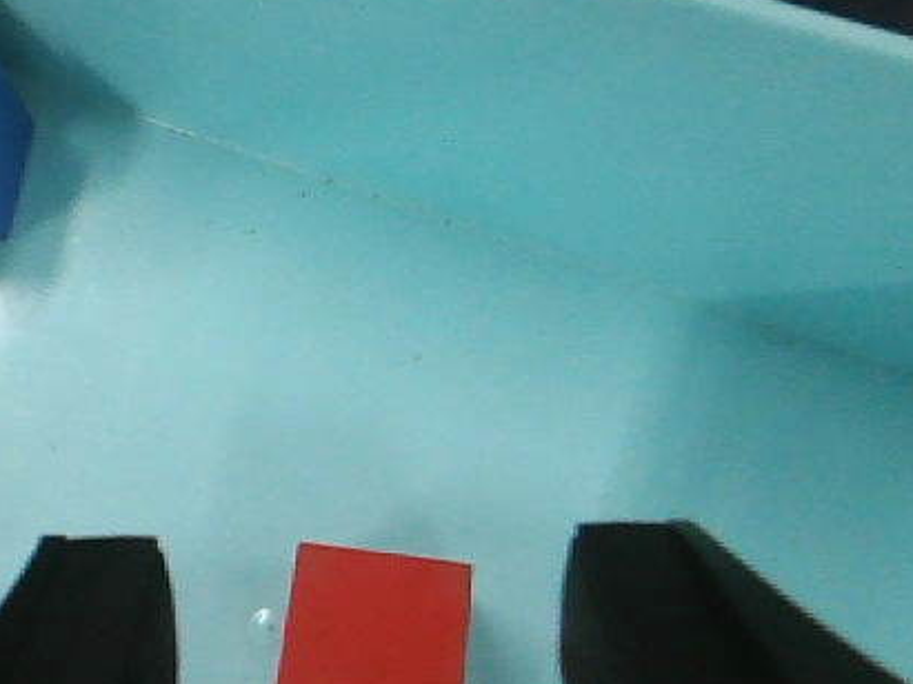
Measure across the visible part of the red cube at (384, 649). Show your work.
Actual span ≈ 3.5 cm
Endpoints: (285, 636), (466, 660)
Span in pixels = √((466 - 285)² + (660 - 636)²) = 183 px
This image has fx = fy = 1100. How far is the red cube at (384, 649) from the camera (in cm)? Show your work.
Distance from the camera = focal length · actual span / span in pixels = 1100 · 3.5 / 183 = 21.0 cm
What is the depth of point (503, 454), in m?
0.26
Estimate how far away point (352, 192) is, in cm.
29.0
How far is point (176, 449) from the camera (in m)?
0.27
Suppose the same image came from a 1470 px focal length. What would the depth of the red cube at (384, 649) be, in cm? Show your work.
Distance from the camera = focal length · actual span / span in pixels = 1470 · 3.5 / 183 = 28.1 cm
